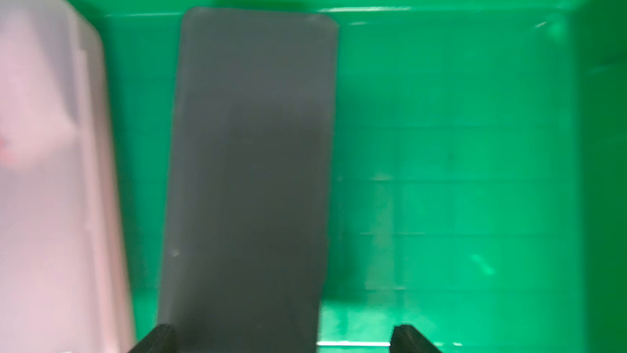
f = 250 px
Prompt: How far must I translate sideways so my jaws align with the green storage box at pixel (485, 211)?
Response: Centering the tool tip on the green storage box calls for a sideways translation of 0.099 metres right.

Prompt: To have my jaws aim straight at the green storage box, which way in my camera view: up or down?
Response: Aiming the end effector at the green storage box requires, in the camera image, a move up.

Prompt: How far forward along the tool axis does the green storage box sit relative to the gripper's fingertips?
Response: The axial distance from the jaws to the green storage box is 0.043 metres.

